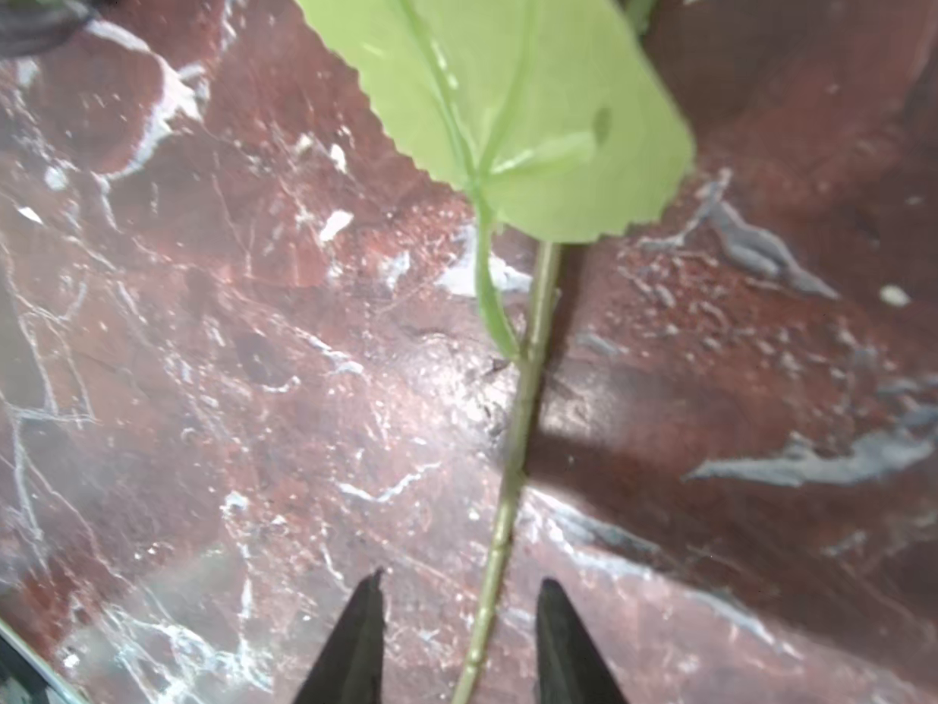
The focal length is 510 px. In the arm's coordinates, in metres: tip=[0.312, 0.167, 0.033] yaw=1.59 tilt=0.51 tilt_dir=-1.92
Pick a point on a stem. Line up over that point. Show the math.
Stem: at (494, 578)
Going straight down, the gripper lands at: (505, 528)
Gap right in the image ≈ -0.002 m
Gap up in the image ≈ -0.015 m
Image right, in the arm's axes = (cos(yaw), sin(yaw)) = (cos(1.59), sin(1.59)) = (-0.019, 1.000)
Image up, in the arm's axes = (-sin(yaw), cos(yaw)) = (-1.000, -0.019)
Move = gap right · image right + gap up · image up = -0.002 · (-0.019, 1.000) + (-0.015) · (-1.000, -0.019) = (0.015, -0.002) m
New position = tip + move = (0.312, 0.167) + (0.015, -0.002) = (0.327, 0.165) m
Length of the move = √(0.015² + (-0.002)²) = 0.015 m
Already lined up (within 0.02 m)? 0.015 < 0.02, so yes
